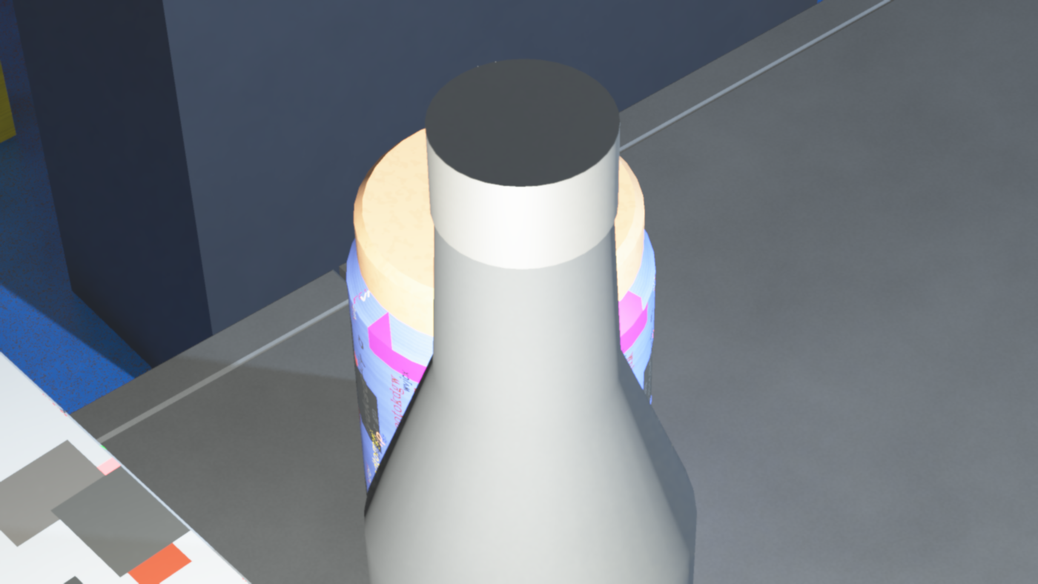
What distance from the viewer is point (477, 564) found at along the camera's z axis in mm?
419

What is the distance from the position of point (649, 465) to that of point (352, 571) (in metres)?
0.202

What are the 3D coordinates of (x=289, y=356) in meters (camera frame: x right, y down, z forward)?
(-0.062, 0.017, 0.663)

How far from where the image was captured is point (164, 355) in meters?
2.523

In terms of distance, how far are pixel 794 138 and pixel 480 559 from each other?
1.080ft

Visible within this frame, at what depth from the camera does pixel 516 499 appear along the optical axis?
41.1cm

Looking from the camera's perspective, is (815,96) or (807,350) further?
(815,96)

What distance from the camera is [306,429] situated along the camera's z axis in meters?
0.645

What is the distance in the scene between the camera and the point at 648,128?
2.384ft

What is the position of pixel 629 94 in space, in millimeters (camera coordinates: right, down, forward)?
(118, -211, 2635)

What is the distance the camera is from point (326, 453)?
0.639 metres

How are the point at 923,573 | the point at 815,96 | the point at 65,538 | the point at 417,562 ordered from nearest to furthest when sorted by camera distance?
the point at 417,562 → the point at 65,538 → the point at 923,573 → the point at 815,96

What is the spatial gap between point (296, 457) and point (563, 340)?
0.838 ft

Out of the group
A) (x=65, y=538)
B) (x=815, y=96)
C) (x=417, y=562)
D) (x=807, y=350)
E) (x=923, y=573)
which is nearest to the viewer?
(x=417, y=562)

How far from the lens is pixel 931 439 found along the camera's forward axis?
63.9cm

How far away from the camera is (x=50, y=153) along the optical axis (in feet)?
8.200

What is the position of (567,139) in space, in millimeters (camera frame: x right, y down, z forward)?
(7, -23, 376)

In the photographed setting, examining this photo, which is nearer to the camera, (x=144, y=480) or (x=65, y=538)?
(x=65, y=538)

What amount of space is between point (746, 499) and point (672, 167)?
126 mm

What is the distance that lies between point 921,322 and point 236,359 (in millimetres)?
185

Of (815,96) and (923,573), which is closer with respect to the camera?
(923,573)

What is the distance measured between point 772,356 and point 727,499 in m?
0.052

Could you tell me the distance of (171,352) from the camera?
8.213 ft
